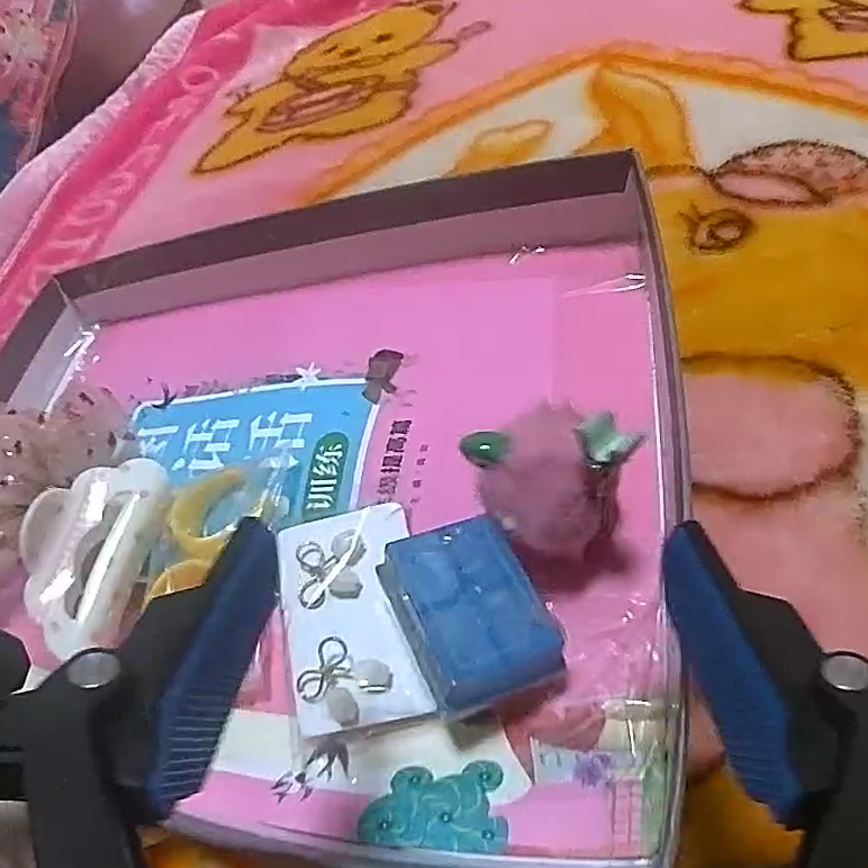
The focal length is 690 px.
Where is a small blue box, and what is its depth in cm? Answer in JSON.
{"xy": [485, 638], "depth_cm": 14.4}
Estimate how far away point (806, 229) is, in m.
0.24
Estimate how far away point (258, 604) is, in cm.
10.7
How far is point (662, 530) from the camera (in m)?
0.18
